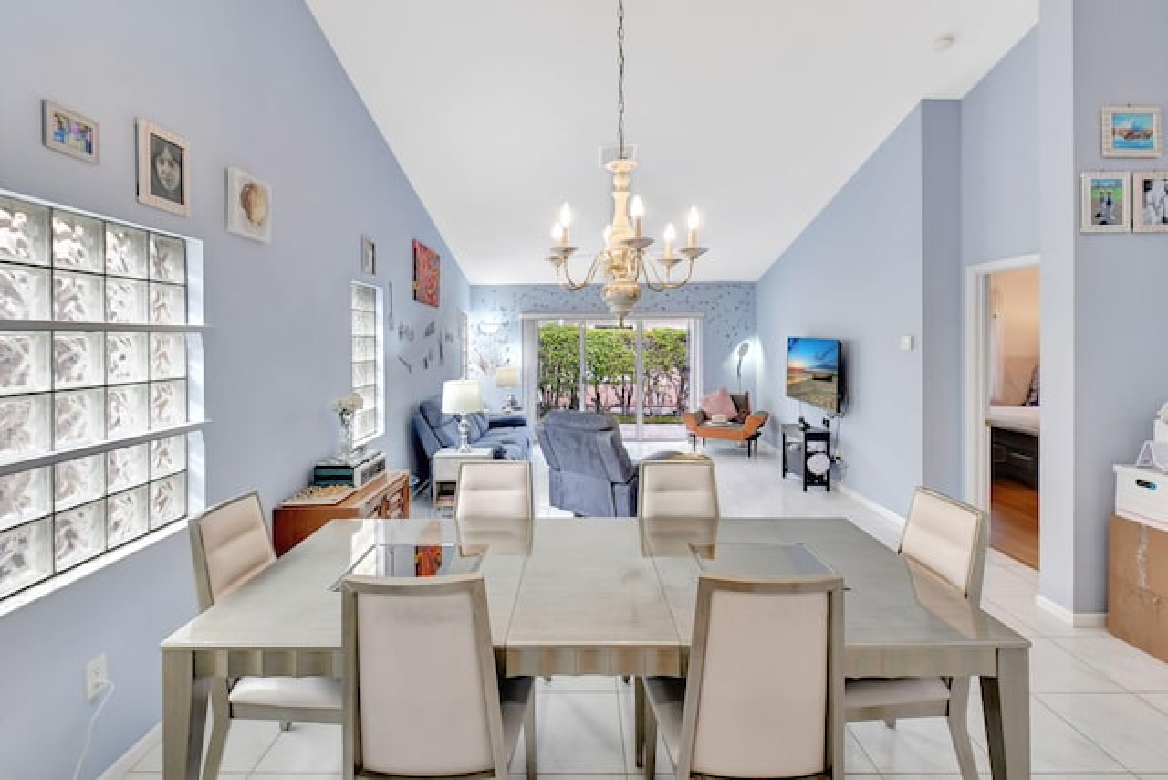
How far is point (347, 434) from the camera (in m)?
3.836
